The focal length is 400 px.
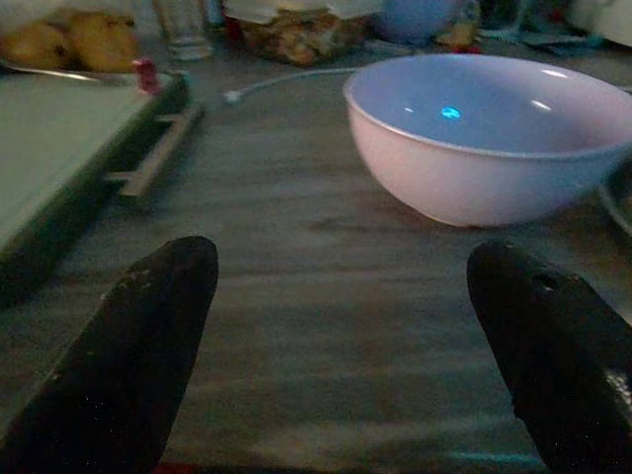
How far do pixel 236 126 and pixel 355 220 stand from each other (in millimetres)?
140

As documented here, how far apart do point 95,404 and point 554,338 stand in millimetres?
70

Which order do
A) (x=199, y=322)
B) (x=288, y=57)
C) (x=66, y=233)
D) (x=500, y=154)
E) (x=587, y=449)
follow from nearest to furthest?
(x=587, y=449)
(x=199, y=322)
(x=500, y=154)
(x=66, y=233)
(x=288, y=57)

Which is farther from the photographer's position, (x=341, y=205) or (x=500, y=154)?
(x=341, y=205)

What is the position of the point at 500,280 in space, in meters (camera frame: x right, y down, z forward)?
(0.038, 0.009, 0.083)

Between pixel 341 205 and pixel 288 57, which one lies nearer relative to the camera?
pixel 341 205

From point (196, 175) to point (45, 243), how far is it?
0.288 ft

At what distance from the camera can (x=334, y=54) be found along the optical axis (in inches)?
16.90

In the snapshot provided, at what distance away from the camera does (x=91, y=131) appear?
0.248 metres

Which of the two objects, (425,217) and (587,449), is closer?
(587,449)

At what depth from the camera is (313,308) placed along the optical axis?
160 millimetres

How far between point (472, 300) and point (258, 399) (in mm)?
75

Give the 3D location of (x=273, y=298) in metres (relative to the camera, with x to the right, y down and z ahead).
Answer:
(-0.018, 0.025, 0.164)

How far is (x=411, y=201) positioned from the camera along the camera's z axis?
0.634ft

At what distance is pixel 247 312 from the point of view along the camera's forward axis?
15.8 cm

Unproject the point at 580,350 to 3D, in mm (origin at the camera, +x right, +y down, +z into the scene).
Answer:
(39, 17, 60)

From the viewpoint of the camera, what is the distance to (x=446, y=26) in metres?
0.463

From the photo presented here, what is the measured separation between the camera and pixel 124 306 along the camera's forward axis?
0.217 feet

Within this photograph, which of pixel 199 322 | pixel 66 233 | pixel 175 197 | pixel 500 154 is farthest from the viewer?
pixel 175 197

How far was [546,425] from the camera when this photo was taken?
0.068m

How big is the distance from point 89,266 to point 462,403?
0.533ft

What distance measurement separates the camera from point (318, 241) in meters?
0.191

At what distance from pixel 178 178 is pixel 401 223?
132 mm
